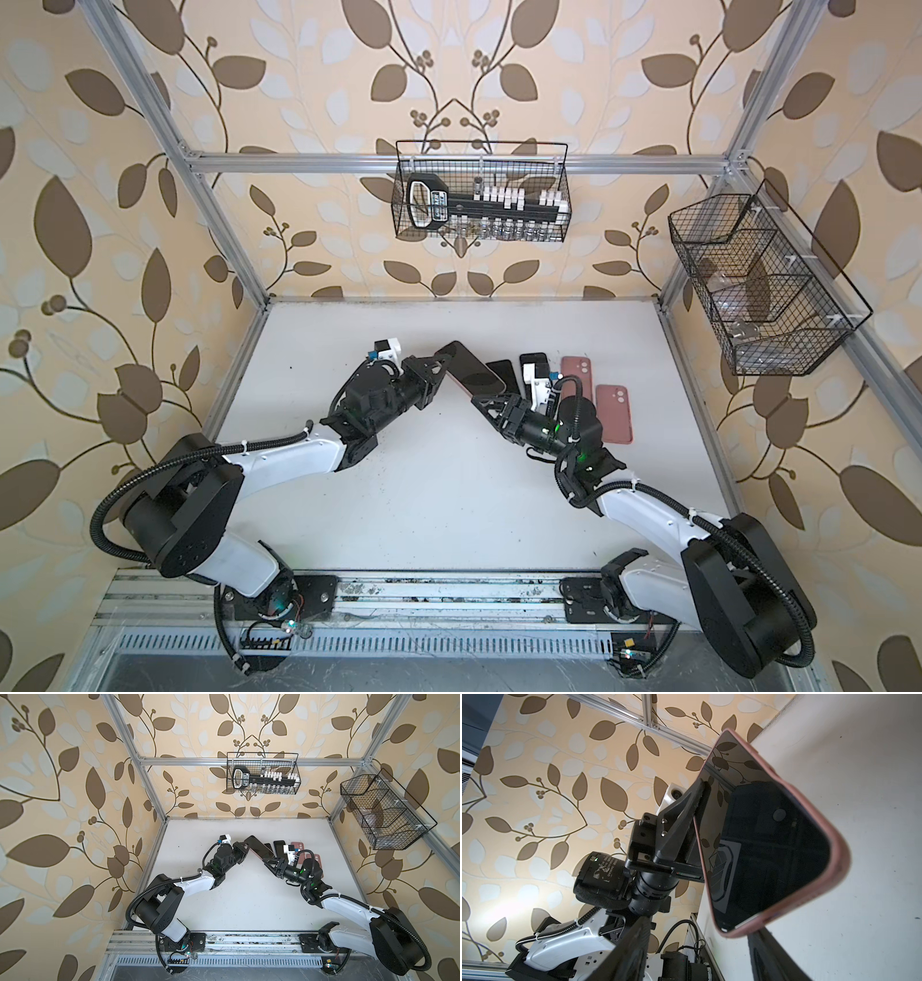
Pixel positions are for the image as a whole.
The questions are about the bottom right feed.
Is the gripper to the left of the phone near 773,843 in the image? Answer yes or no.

Yes.

